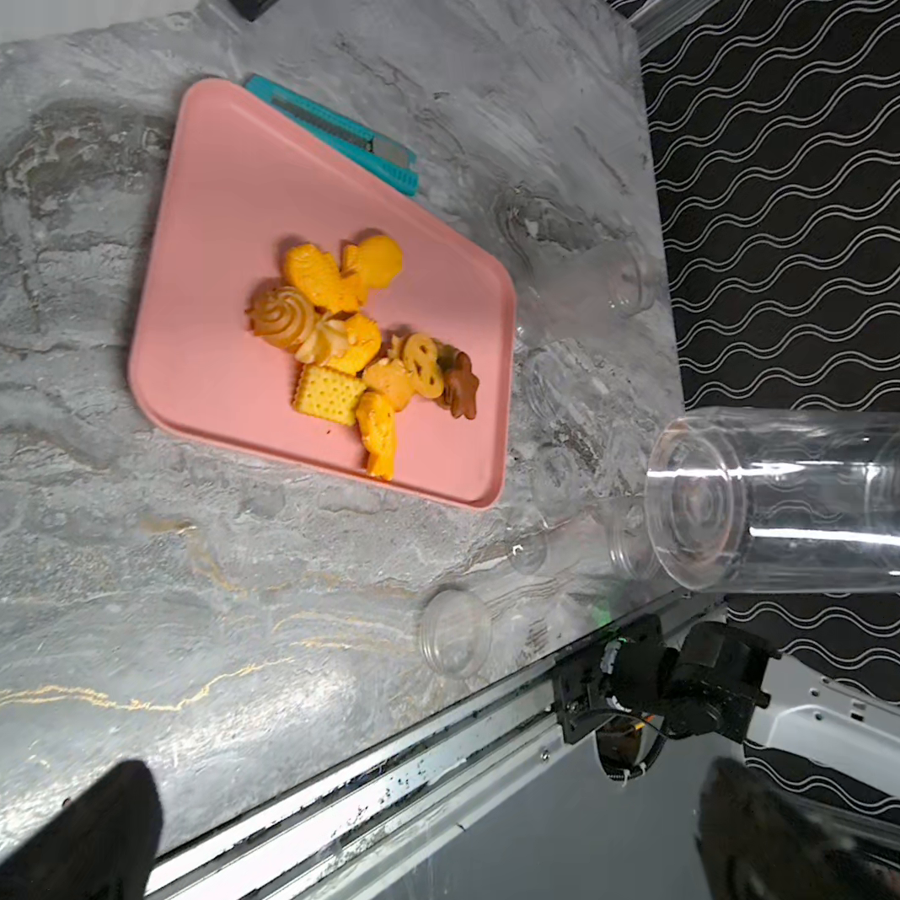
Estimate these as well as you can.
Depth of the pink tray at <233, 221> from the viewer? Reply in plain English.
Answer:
0.363 m from the camera.
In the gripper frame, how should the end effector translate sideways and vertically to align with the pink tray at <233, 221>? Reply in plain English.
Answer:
Move 0.128 m left and 0.062 m up.
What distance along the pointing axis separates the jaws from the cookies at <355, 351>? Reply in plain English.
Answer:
Still 0.329 m.
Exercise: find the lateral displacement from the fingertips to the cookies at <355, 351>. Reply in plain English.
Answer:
0.054 m left, roughly.
